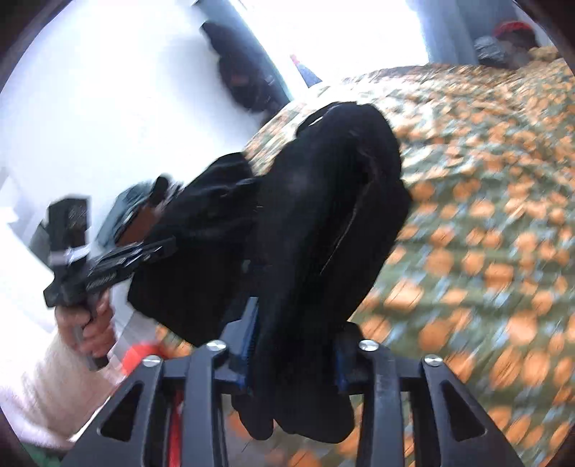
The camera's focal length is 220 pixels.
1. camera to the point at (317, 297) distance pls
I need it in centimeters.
9.1
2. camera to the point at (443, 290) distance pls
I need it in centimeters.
24.8
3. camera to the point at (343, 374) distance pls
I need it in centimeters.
6.9
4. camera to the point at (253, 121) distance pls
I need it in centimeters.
242.2
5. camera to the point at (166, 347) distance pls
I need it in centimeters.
39.7
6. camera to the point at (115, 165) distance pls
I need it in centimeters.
135.8
